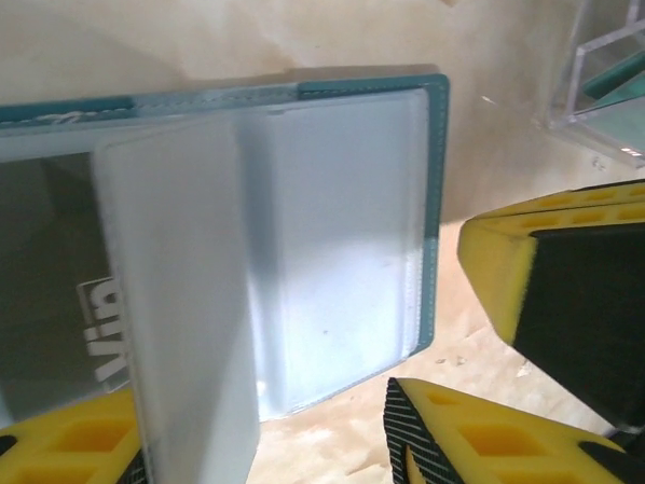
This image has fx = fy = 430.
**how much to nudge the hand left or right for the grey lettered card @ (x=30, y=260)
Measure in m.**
0.055 meters left

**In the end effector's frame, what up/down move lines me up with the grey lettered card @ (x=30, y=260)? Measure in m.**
0.031 meters up

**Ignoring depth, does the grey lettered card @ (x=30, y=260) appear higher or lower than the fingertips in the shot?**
higher

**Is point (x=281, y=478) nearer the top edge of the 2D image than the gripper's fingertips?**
no

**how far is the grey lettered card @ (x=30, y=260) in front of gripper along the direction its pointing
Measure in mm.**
6 millimeters

